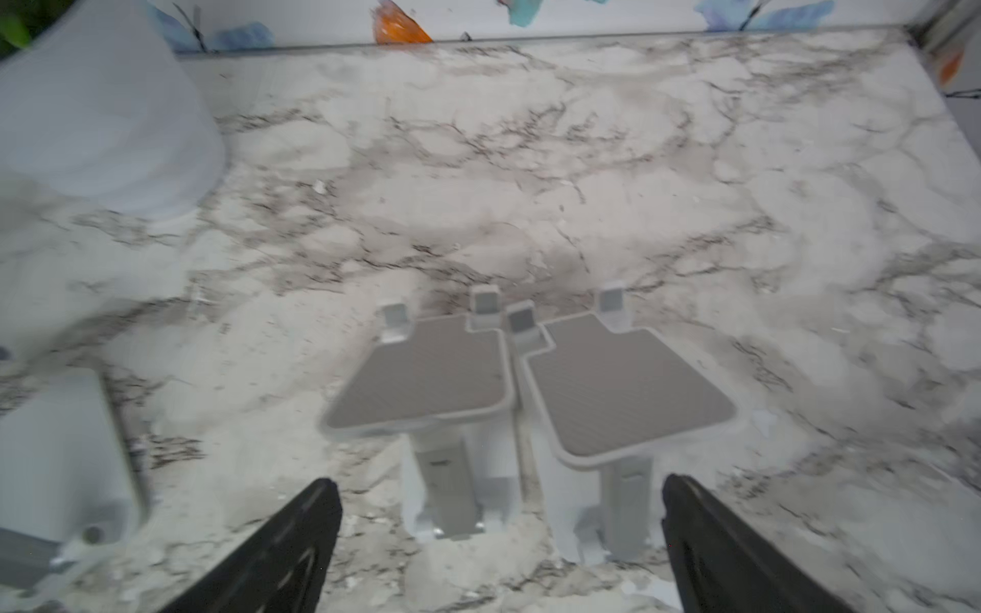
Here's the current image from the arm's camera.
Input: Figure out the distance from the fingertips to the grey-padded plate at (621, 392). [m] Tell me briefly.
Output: 0.065 m in a straight line.
